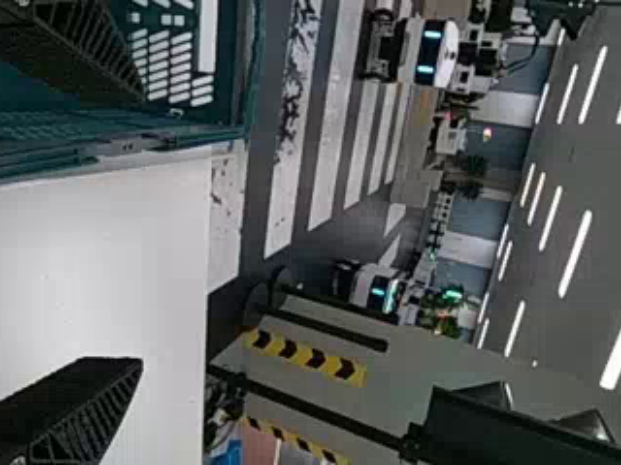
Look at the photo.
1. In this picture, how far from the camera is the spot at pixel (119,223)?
Depth: 19.3 in.
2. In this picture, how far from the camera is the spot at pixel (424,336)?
Depth: 119.6 in.
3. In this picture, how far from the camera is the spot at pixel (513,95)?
Depth: 541.3 in.
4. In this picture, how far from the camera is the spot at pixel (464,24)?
Depth: 236.2 in.
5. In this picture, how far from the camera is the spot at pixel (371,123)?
Depth: 175.9 in.
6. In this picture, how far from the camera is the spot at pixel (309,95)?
Depth: 109.6 in.
